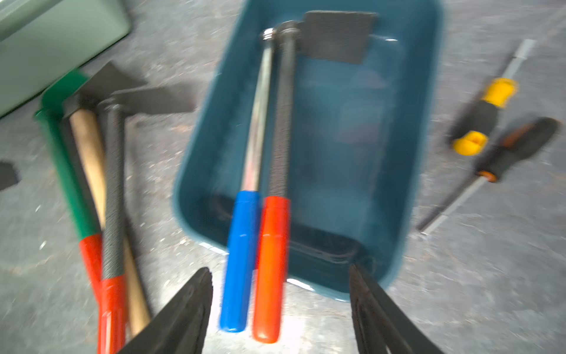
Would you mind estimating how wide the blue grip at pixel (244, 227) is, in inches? roughly 1.0 inches
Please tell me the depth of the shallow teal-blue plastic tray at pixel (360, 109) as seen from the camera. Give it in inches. Maybe 11.4 inches.
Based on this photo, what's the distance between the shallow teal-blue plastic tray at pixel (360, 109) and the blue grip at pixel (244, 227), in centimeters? roughly 22.6 centimeters
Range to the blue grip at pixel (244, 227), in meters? Roughly 0.190 meters from the viewpoint.
